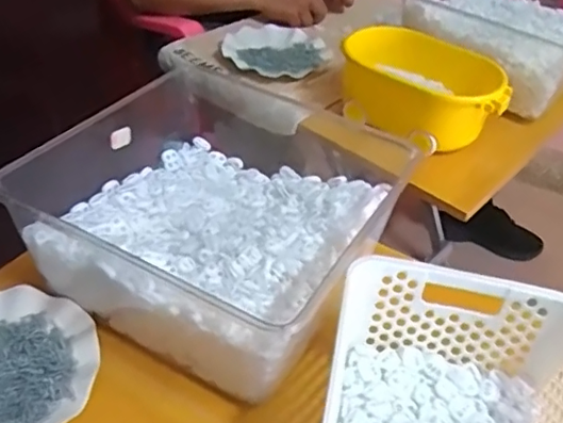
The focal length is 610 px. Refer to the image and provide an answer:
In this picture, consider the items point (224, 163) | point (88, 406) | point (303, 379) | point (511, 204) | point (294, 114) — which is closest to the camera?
point (88, 406)

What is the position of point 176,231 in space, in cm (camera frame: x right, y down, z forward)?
(-10.9, 2.1, 63.0)

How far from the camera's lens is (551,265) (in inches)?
59.29

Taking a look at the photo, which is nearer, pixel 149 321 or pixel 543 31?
pixel 149 321

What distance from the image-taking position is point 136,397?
52.6 centimetres

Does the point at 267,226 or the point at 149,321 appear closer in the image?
the point at 149,321

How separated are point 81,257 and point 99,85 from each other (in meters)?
0.57

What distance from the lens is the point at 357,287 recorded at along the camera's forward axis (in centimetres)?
53.9

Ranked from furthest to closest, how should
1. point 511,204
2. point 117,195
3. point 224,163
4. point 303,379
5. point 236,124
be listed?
point 511,204
point 236,124
point 224,163
point 117,195
point 303,379

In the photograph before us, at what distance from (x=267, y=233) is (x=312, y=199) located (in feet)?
0.30

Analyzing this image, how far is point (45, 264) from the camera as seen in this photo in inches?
22.28

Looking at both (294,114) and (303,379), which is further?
(294,114)

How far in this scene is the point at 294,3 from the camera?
1.18 meters

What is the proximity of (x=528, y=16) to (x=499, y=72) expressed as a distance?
269mm

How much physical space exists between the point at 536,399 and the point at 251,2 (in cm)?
89.4

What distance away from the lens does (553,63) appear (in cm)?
92.9

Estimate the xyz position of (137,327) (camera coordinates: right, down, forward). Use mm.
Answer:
(-128, 104, 546)

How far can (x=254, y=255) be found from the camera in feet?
1.85

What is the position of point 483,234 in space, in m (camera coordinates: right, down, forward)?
(0.486, 0.056, 1.470)

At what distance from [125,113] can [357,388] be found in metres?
0.36

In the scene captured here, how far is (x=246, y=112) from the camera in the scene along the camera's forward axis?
966 mm

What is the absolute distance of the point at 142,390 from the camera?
53.3 cm

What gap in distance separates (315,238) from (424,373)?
16.0 centimetres
